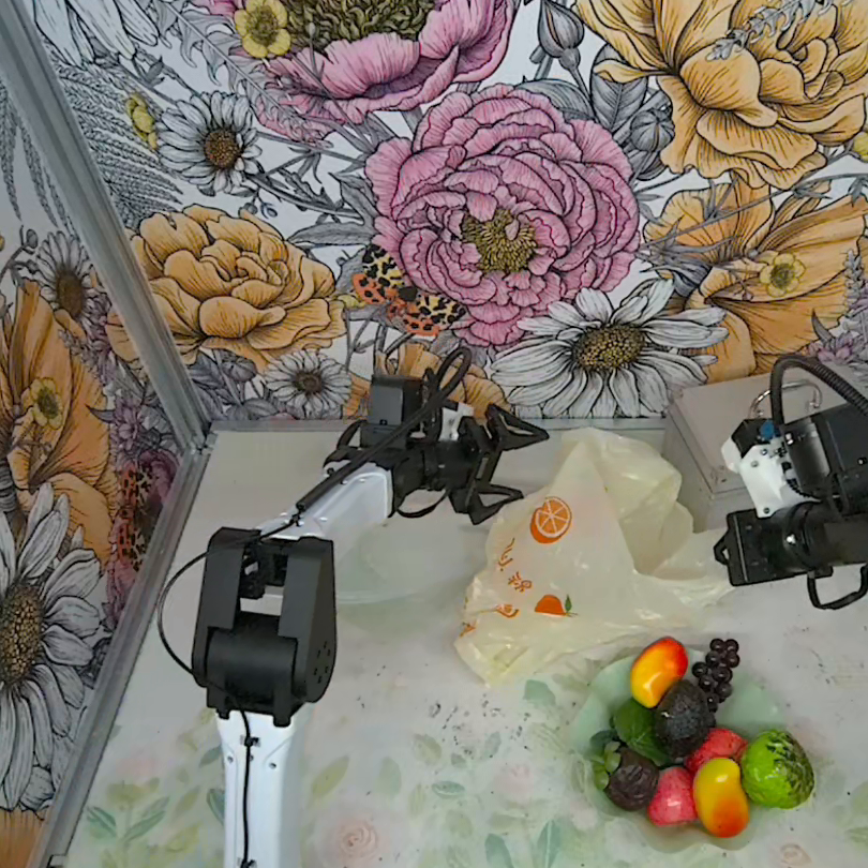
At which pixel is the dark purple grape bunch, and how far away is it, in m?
(714, 673), 0.905 m
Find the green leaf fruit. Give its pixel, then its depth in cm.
(635, 724), 86.4 cm
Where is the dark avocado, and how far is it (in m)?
(687, 713), 0.830 m
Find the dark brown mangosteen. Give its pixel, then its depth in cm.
(632, 783), 80.8 cm
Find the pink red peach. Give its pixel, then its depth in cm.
(672, 803), 81.5 cm
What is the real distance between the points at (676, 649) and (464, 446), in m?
0.332
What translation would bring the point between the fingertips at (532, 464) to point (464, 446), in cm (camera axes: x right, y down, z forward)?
-7.6, -1.8, -6.8
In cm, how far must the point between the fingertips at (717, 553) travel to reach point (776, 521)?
12.4
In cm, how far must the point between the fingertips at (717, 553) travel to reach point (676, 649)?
13.9
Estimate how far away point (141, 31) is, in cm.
86.2
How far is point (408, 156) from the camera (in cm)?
97.4
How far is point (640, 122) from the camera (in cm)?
94.5
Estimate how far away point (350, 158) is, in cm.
97.1
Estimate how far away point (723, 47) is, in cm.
88.8
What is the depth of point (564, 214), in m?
1.030
